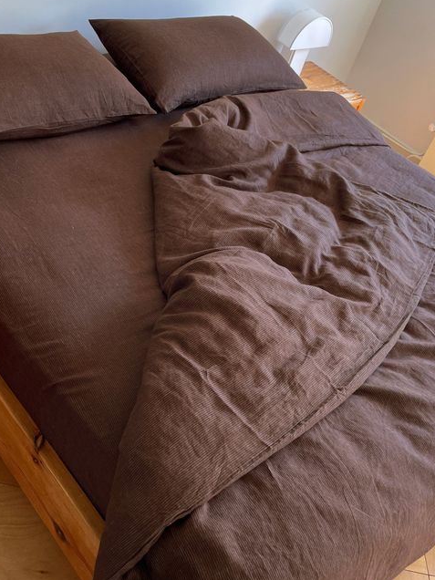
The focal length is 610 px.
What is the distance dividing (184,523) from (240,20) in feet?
6.21

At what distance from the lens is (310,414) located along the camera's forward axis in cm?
109

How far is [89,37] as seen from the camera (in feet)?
7.14

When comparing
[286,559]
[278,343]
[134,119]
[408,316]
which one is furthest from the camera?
[134,119]

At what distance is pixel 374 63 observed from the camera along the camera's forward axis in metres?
3.38

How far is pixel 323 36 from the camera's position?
2711 millimetres

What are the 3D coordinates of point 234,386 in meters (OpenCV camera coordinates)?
(0.03, 0.16, 1.03)

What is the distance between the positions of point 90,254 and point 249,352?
45 cm

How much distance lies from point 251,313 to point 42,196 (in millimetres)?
624

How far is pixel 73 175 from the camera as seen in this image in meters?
1.53

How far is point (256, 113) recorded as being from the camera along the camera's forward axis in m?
1.85

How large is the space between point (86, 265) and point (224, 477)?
1.86ft

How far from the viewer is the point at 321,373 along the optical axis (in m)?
1.13

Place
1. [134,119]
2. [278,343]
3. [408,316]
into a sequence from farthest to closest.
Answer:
1. [134,119]
2. [408,316]
3. [278,343]

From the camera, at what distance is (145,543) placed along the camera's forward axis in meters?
0.91

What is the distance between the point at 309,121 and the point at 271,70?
0.31 meters

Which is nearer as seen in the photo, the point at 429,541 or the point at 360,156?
the point at 429,541

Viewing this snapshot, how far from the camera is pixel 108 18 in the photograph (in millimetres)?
2146

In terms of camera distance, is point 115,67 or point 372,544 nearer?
point 372,544

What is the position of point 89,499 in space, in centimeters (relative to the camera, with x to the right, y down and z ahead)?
(-23, 38, 109)

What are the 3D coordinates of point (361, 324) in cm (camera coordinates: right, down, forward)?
(29, 7, 127)

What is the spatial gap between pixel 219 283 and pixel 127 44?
3.67 feet

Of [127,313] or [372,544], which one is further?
[127,313]
